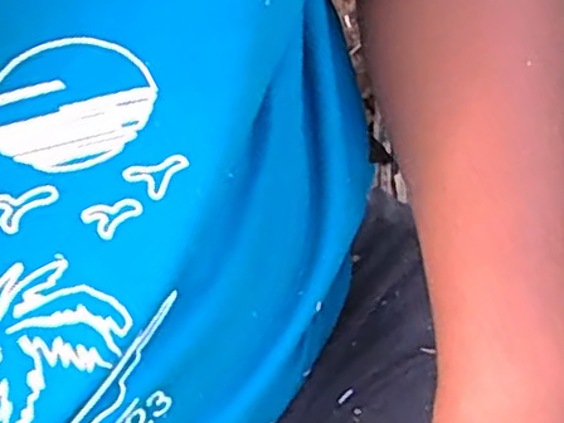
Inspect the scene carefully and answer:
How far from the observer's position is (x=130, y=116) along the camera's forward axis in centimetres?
19.2

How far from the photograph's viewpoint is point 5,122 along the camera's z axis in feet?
0.63

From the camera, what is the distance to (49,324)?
0.673 ft

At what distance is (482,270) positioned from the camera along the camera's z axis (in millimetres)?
247

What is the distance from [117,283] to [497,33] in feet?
0.53

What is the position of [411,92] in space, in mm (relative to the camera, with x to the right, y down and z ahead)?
(50, -45, 282)

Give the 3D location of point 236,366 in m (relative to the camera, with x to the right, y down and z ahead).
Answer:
(-0.014, 0.052, 0.256)

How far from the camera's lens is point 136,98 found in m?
0.19

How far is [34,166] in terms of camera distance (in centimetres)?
19.7

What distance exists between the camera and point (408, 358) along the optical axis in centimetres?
36.3

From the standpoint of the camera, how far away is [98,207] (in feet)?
0.65

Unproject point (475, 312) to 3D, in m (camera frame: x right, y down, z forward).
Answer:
(0.066, 0.034, 0.244)

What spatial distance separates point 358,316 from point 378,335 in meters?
0.01

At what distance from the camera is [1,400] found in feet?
0.67

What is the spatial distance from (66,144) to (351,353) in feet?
0.69
